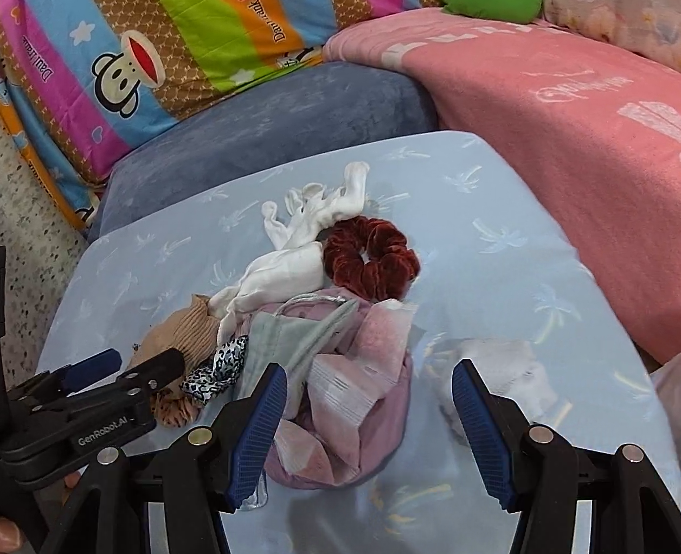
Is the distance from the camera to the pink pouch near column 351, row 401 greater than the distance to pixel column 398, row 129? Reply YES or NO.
NO.

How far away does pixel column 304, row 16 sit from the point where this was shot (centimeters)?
Approximately 71 cm.

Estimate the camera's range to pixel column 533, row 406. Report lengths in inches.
Approximately 5 in.

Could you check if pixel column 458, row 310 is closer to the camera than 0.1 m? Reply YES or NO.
NO.

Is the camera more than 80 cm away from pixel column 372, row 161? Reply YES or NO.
NO.

